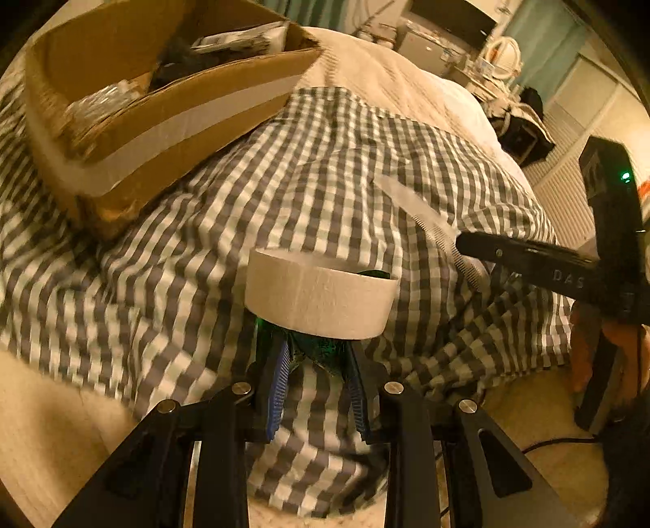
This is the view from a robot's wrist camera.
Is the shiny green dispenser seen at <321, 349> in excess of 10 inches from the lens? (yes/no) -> No.
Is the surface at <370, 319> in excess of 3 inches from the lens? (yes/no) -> Yes.
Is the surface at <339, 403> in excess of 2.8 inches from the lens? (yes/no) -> Yes.
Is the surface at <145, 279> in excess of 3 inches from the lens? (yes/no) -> Yes.
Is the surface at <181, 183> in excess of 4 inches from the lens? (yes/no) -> Yes.
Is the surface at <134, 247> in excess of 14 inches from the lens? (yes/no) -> No.
